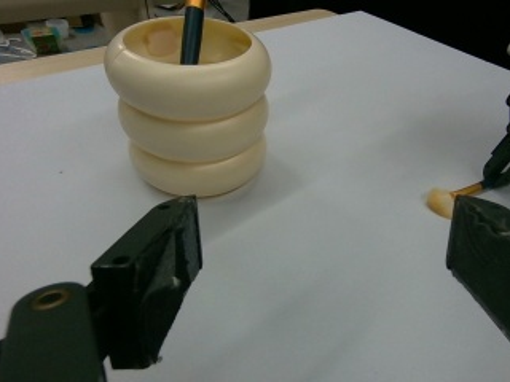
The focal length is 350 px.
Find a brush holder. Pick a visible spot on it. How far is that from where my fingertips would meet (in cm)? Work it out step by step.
Where the fingertips would meet: at (327, 214), depth ≈ 11.4 cm
Brush holder: at (192, 107), depth ≈ 19.7 cm
Forward = object depth - fingertip depth = 19.7 - 11.4 = 8.3 cm
Right of the fingertips ≈ -7.0 cm
Down from the fingertips ≈ -5.6 cm
Total distance = sqrt(forward^2 + right^2 + down^2) = sqrt(8.3^2 + (-7.0)^2 + (-5.6)^2) = 12.2 cm
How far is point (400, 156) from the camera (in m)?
0.321
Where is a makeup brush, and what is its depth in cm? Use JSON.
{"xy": [193, 16], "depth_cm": 23.1}
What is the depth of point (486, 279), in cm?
8.0
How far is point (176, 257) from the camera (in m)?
0.083
